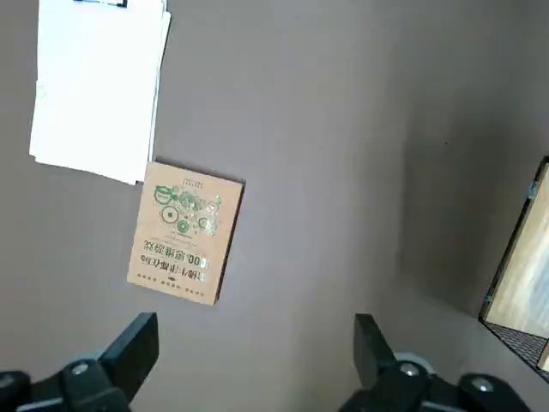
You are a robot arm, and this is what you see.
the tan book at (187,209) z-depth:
58.7 cm
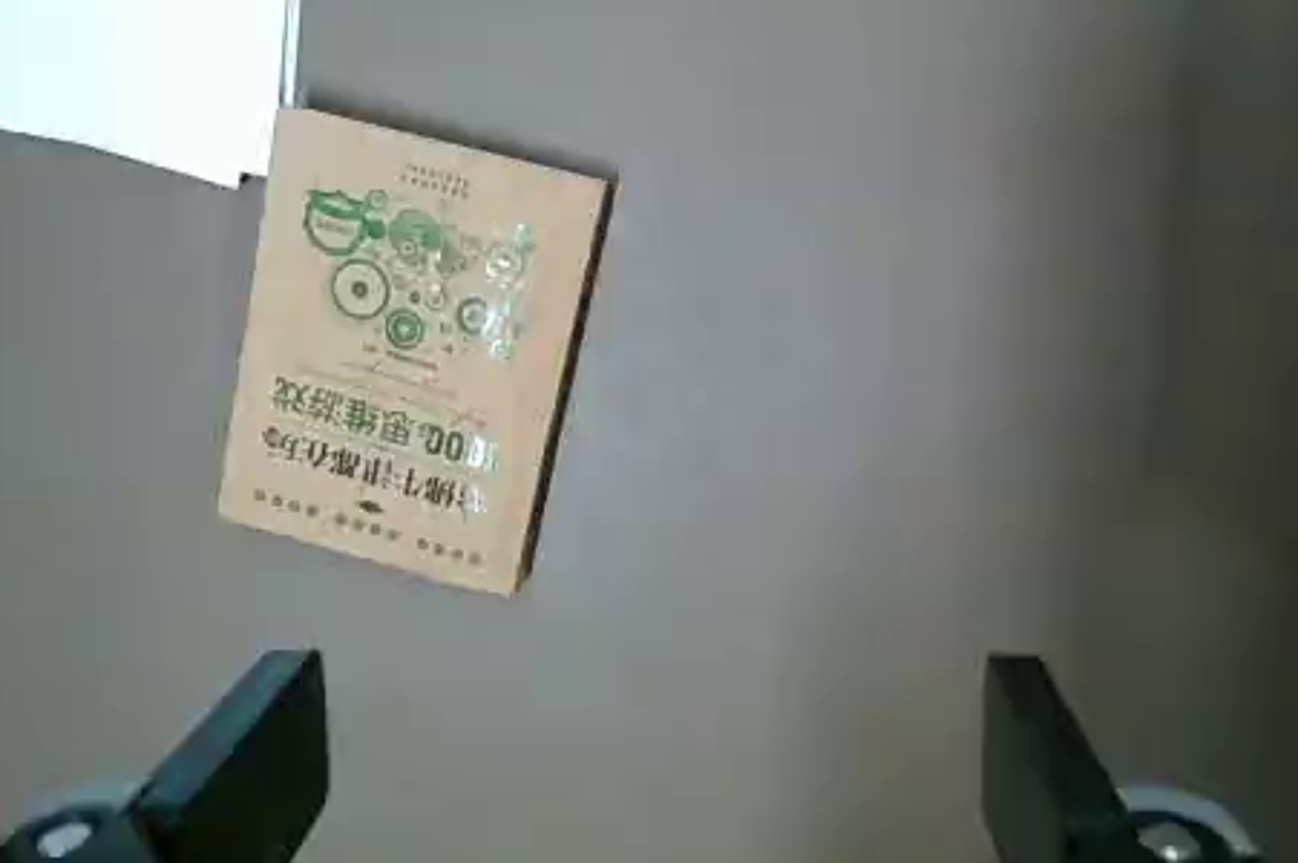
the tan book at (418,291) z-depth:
57.5 cm
